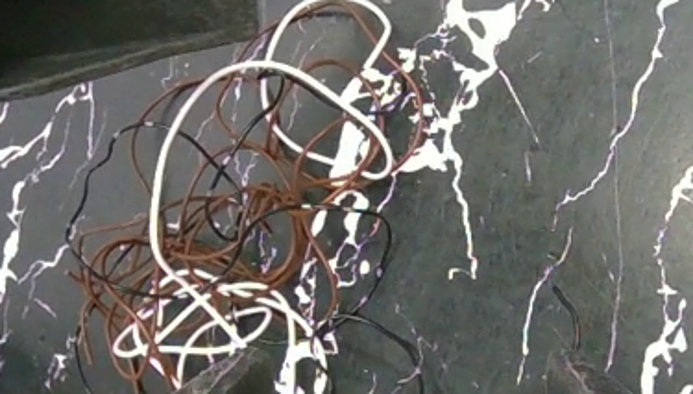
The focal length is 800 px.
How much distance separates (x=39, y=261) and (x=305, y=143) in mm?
149

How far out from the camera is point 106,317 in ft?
1.148

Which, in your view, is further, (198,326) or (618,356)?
(198,326)

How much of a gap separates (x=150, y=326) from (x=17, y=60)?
164 mm

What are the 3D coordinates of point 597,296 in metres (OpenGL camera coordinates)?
(0.081, -0.032, -0.248)

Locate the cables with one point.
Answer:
(235, 230)

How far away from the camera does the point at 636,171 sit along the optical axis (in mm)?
249

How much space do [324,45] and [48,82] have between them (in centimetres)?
14.1

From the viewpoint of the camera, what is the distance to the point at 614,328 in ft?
0.798

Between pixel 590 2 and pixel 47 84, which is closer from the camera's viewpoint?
pixel 47 84

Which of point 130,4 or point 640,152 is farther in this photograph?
point 640,152

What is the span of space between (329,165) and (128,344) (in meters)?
0.120

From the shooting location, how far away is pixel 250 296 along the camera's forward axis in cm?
31.0

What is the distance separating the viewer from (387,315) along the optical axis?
28.6 centimetres

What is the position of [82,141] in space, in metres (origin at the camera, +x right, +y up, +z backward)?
(-0.117, 0.024, -0.382)

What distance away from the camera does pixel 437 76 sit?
0.293m

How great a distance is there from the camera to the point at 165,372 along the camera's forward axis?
1.085ft

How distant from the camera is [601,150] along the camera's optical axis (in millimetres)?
256
